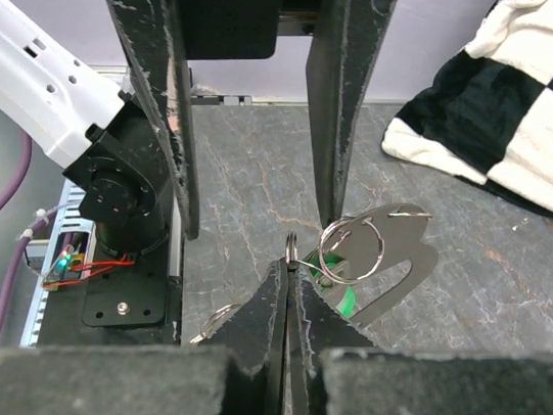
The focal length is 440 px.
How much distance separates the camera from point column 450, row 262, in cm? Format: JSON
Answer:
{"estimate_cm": 46.4}
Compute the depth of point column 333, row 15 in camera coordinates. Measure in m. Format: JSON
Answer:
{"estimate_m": 0.141}
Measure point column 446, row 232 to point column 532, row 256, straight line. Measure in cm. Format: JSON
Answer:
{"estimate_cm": 9.7}
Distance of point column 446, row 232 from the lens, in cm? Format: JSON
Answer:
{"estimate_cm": 49.1}
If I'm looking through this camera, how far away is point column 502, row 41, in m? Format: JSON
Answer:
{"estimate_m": 0.524}
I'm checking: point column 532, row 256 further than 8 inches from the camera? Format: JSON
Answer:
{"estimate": true}
